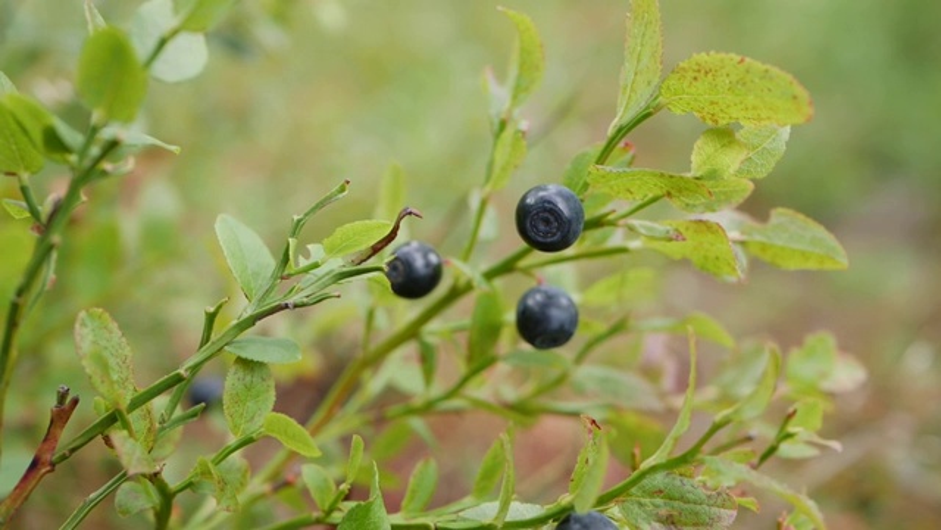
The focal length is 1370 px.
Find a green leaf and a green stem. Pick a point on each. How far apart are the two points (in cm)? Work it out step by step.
Green leaf: at (735, 92), depth ≈ 15.7 cm
Green stem: at (168, 380), depth ≈ 15.4 cm
Gap in the image plane ≈ 7.2 cm
Depth gap = 15.7 - 15.4 = 0.3 cm
Distance = √(gap in the image plane² + depth gap²) = √(7.2² + 0.3²) = 7.2 cm
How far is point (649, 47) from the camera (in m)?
0.163
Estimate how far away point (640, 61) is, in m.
0.164
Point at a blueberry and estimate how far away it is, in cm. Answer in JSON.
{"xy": [550, 218], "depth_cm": 17.0}
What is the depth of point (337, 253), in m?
0.160
